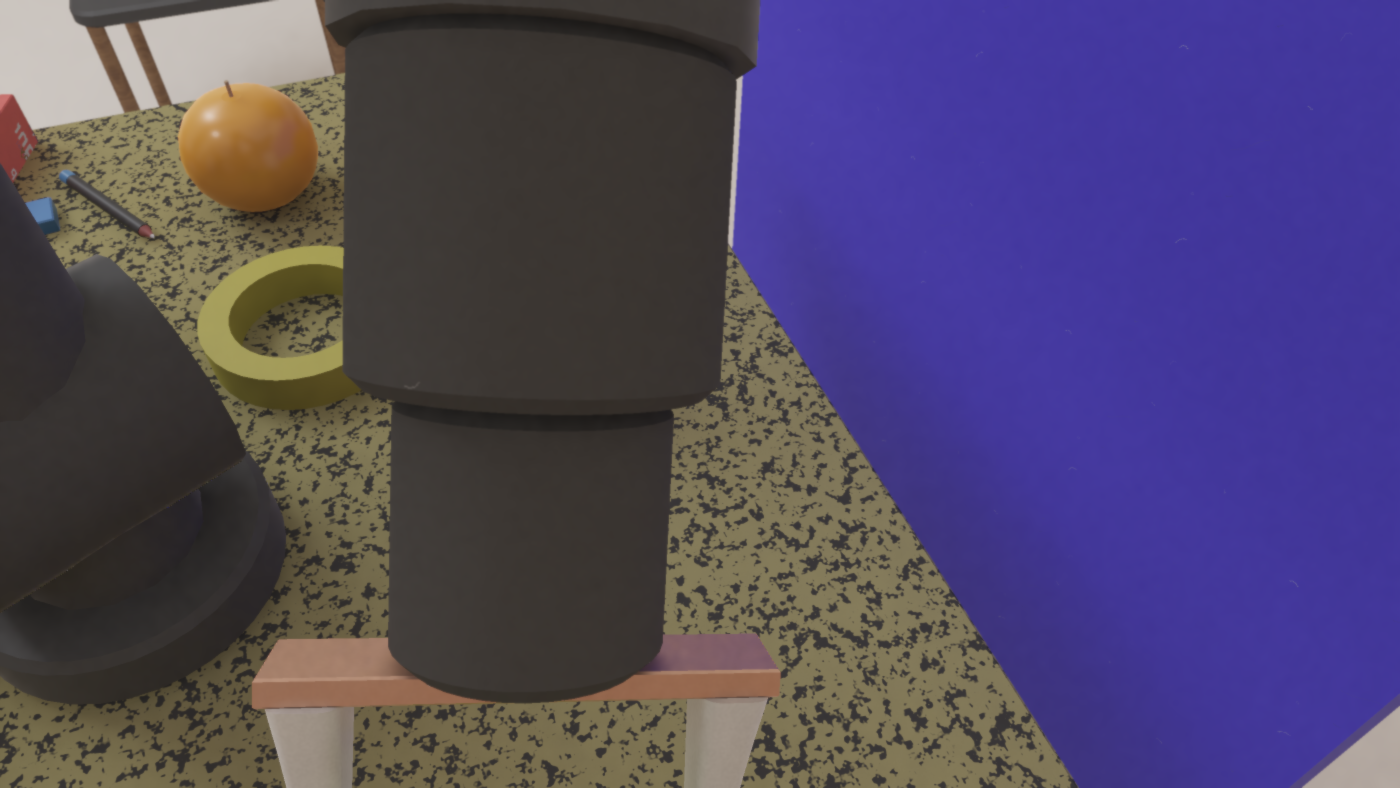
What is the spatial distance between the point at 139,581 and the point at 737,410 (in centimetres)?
29.8

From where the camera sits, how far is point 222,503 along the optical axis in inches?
18.86

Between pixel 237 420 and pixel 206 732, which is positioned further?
pixel 237 420

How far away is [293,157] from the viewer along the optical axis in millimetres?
640

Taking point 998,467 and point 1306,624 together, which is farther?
point 998,467

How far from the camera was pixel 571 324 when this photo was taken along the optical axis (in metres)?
0.17

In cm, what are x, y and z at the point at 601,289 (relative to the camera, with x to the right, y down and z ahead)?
(-1.6, -1.7, 17.0)

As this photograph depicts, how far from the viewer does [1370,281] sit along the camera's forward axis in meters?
0.41

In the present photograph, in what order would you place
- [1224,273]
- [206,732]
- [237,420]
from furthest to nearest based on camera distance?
[237,420] > [1224,273] > [206,732]

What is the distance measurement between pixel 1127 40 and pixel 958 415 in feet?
1.01

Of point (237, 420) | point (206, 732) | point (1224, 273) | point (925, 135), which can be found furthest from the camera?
point (925, 135)

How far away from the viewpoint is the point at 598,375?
17.2cm

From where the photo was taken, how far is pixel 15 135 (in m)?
0.69

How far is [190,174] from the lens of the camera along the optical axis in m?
0.64

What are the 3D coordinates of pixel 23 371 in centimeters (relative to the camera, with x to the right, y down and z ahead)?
(-23.8, -0.8, 36.4)

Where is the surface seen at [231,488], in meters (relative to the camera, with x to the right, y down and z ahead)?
(-0.219, 0.044, 0.485)

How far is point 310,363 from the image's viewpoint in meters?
0.55

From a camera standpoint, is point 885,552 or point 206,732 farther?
point 885,552

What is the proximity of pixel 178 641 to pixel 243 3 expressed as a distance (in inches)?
66.43

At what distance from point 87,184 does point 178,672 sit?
383 millimetres

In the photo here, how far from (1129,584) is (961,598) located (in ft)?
0.72

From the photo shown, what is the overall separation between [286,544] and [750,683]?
1.196ft

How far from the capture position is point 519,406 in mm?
171
